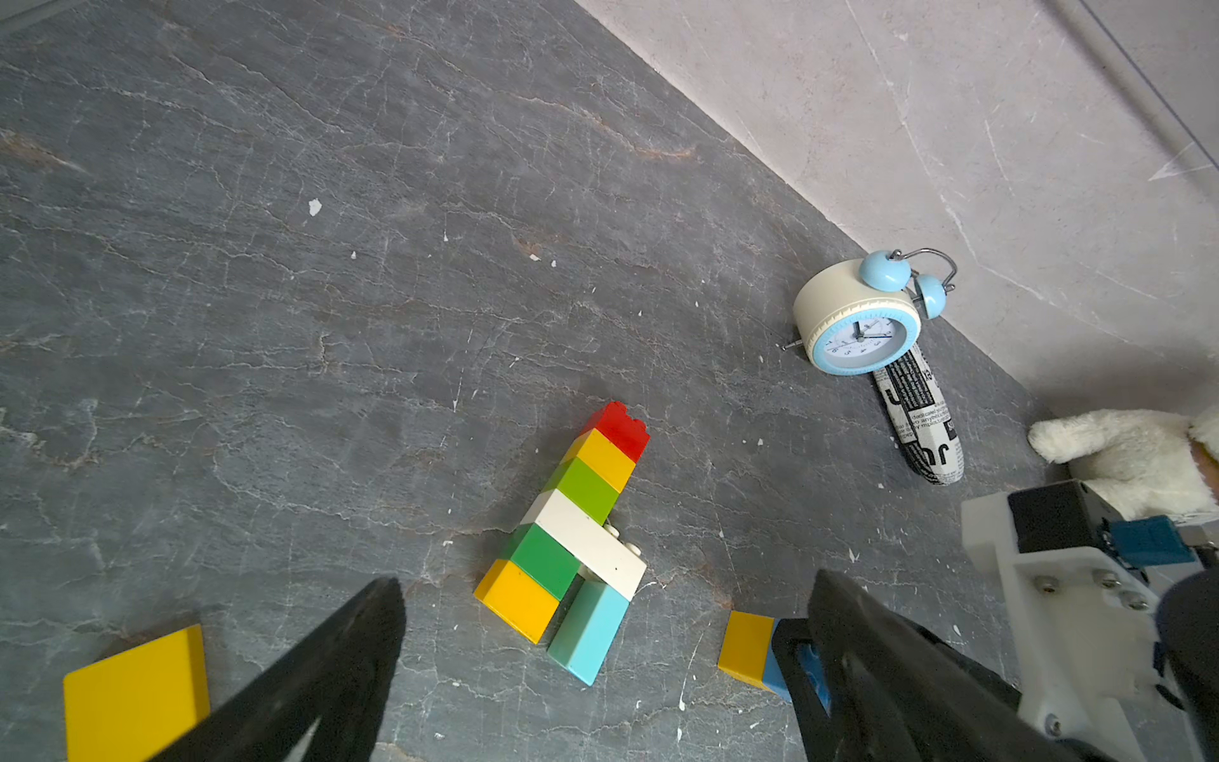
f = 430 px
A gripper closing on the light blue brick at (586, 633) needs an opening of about 27 millimetres.
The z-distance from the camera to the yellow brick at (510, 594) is 197 millimetres.
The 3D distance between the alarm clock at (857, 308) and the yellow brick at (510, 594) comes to 297 millimetres.
